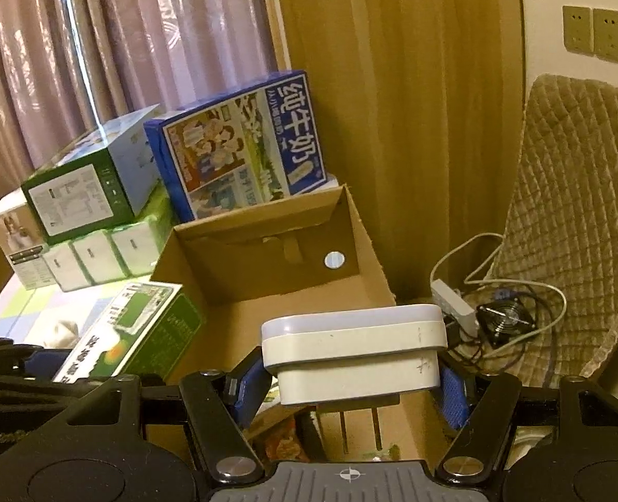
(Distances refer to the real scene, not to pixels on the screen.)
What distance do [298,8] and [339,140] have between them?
0.915ft

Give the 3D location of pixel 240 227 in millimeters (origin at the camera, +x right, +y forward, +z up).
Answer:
(-79, 442, 26)

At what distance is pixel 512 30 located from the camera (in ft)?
2.11

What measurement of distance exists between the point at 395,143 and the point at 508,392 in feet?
2.46

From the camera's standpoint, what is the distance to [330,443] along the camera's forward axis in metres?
0.31

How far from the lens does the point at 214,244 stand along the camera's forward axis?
45.0cm

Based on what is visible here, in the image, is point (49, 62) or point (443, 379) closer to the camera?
point (443, 379)

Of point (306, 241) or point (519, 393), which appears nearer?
point (519, 393)

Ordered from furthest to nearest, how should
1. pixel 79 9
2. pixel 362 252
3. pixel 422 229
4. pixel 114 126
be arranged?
pixel 79 9, pixel 422 229, pixel 114 126, pixel 362 252

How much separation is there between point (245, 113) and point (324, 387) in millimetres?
557

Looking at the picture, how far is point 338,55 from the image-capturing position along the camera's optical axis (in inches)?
26.08

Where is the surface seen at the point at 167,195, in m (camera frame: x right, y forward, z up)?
(-0.248, 0.641, 0.096)

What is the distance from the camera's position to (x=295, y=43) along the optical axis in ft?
2.12

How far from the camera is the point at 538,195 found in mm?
662

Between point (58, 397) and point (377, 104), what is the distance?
28.81 inches

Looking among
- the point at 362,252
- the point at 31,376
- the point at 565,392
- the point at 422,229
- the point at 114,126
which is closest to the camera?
the point at 565,392

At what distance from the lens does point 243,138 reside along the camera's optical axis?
602mm

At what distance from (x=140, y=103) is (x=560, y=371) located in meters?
1.64

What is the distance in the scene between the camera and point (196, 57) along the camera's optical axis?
1.33 meters

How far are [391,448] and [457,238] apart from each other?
2.376 feet

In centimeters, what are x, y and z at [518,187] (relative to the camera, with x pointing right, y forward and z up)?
(43.7, 72.6, 13.8)

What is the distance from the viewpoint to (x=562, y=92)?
0.54m
